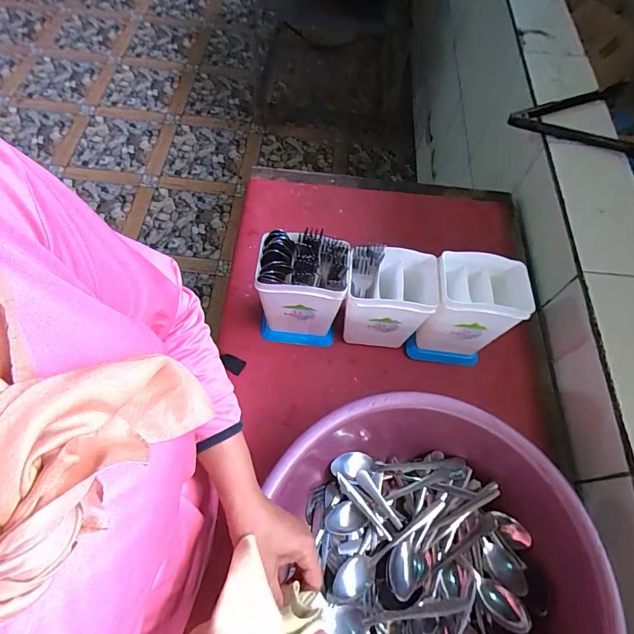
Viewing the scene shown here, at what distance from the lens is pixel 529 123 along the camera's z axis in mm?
775

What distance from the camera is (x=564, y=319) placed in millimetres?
689

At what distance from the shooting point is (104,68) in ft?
6.352

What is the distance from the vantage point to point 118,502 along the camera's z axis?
0.241 m

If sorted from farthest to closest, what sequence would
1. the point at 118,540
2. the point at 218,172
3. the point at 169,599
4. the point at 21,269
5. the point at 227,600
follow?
1. the point at 218,172
2. the point at 169,599
3. the point at 227,600
4. the point at 118,540
5. the point at 21,269

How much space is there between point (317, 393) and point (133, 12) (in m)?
2.443

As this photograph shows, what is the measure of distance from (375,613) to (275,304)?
401 millimetres

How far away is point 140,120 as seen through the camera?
1811 mm

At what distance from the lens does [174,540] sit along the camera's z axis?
0.351 m

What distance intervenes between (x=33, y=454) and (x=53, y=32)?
2.680 meters

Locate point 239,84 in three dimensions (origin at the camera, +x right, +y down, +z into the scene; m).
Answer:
(-0.371, -1.118, 1.950)

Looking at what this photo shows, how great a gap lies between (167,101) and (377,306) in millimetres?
1829

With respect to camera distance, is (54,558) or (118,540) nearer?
(54,558)

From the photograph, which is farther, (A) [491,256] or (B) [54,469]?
(A) [491,256]

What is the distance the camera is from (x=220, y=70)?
2.007 metres

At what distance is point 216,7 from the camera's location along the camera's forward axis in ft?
7.109

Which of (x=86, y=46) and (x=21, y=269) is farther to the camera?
(x=86, y=46)

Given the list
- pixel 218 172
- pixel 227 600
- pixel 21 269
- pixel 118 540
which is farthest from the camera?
pixel 218 172

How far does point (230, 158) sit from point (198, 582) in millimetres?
1683

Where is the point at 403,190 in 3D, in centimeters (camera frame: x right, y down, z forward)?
(18.1, -26.7, 85.4)

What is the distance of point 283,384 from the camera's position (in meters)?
0.629

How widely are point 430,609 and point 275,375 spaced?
0.355 m

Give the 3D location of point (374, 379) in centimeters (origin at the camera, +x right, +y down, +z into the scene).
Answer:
(9.2, 10.0, 64.9)
